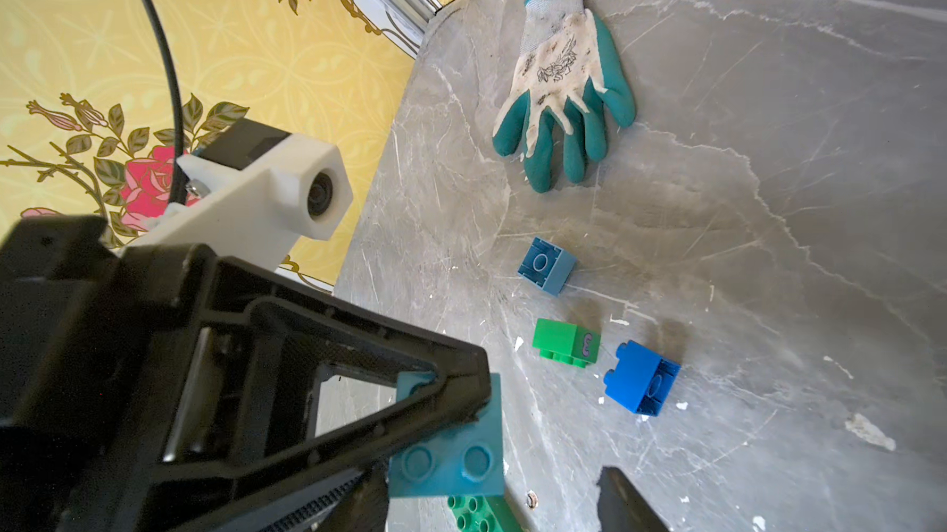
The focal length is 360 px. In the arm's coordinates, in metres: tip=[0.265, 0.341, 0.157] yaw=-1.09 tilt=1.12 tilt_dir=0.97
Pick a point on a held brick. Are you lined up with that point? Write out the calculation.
Held brick: at (447, 459)
Where the gripper would land, going straight down: (680, 481)
Gap right in the picture ~ -0.012 m
Gap up in the picture ~ 0.006 m
Picture right, in the arm's axes = (cos(yaw), sin(yaw)) = (cos(-1.09), sin(-1.09)) = (0.462, -0.887)
Picture up, in the arm's axes = (-sin(yaw), cos(yaw)) = (0.887, 0.462)
Move = gap right * picture right + gap up * picture up = -0.012 * (0.462, -0.887) + 0.006 * (0.887, 0.462) = (0.000, 0.013) m
Target = tip + move = (0.265, 0.341) + (0.000, 0.013) = (0.265, 0.354) m
Length of the move = sqrt(0.000**2 + 0.013**2) = 0.013 m
Lined up (within 0.02 m)? 0.013 < 0.02, so yes
